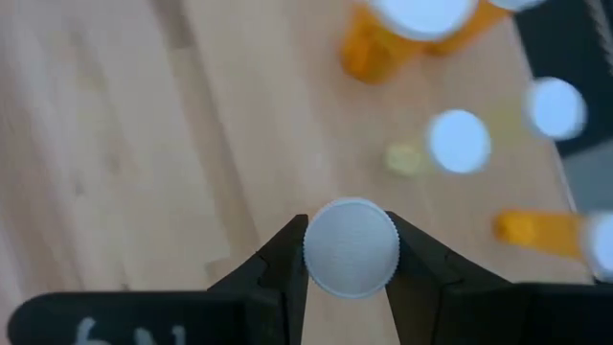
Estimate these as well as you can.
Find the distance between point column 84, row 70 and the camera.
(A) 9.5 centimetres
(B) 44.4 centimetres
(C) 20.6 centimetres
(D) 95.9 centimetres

C

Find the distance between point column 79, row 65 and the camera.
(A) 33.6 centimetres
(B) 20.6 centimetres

B

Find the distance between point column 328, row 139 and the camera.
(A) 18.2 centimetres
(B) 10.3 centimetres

A

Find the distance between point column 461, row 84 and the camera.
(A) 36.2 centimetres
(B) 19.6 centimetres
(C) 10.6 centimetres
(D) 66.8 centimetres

B

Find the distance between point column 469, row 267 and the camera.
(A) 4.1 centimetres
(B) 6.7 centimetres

B

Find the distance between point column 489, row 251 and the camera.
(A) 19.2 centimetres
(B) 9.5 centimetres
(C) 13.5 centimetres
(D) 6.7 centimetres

A

